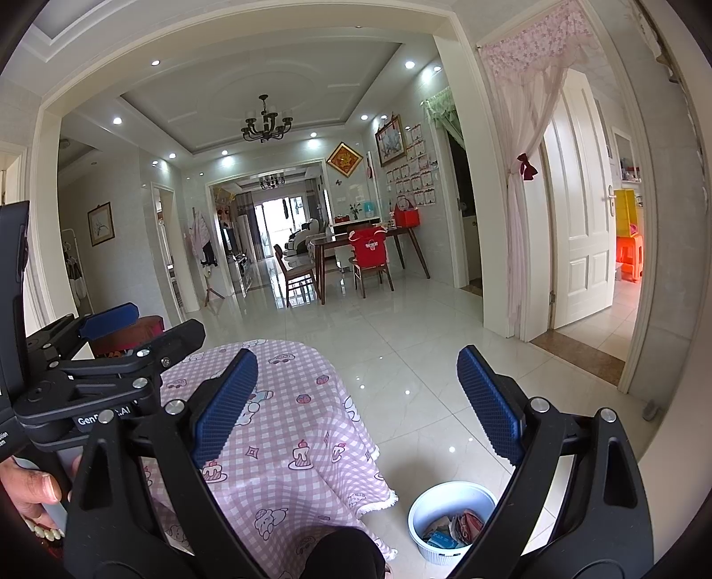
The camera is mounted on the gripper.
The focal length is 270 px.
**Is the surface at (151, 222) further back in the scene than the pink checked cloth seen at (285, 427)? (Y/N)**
Y

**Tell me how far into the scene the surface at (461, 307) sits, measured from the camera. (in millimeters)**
About 2340 millimeters from the camera.

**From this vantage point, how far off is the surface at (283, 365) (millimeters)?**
Around 585 millimeters.

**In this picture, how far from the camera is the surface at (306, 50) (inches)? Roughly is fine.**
75 inches, roughly.

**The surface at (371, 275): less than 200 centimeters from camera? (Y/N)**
N

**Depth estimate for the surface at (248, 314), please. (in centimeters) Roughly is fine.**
The camera is 326 centimeters from the surface at (248, 314).

